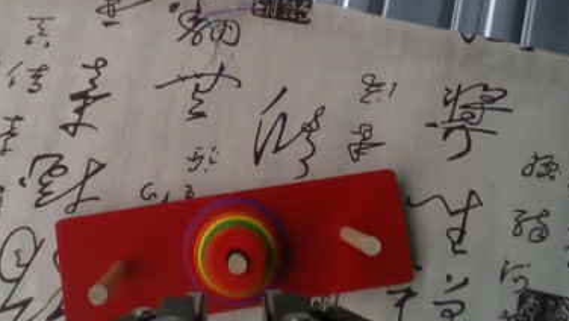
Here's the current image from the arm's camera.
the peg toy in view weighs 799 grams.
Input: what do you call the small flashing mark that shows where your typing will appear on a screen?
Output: the cursor
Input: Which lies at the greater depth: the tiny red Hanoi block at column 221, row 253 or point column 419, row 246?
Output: Point column 419, row 246 is farther.
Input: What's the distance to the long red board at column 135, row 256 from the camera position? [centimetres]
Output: Roughly 34.5cm.
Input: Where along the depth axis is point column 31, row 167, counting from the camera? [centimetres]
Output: The camera is 35.3cm from point column 31, row 167.
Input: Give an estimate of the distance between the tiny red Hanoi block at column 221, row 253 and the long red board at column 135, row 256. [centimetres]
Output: The distance is about 6.4cm.
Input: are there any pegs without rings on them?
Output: yes, there are
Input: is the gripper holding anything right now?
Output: no, it looks empty
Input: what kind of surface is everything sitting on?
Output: it's a pale sheet or cloth covered in black brush-style calligraphy.
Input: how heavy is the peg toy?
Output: 799 grams
